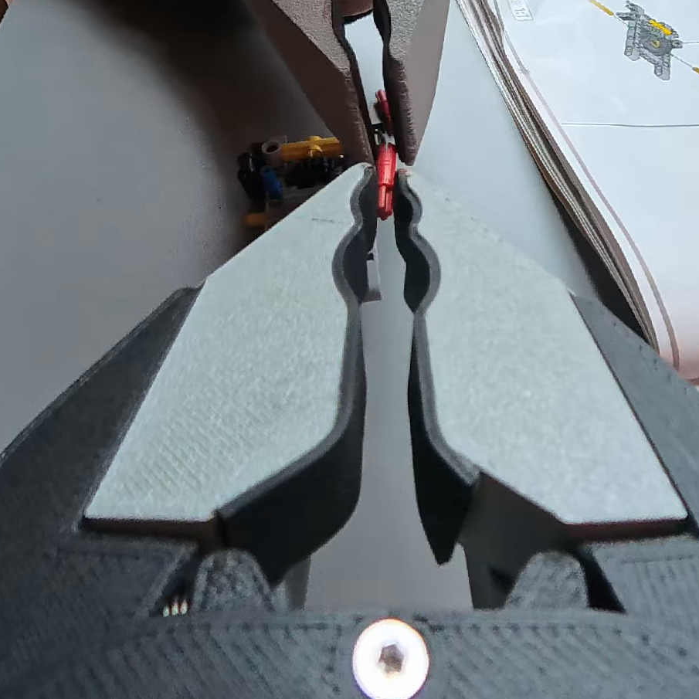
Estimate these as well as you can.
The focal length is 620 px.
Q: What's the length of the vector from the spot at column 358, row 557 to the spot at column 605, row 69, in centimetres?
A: The distance is about 24.8cm.
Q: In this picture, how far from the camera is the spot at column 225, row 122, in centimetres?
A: That's 26.2cm.
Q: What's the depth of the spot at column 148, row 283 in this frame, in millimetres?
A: 227mm.
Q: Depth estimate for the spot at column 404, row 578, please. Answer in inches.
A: I'd say 7.5in.
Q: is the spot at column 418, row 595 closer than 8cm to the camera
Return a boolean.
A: false
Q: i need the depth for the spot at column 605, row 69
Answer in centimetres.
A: 28.0cm or so.
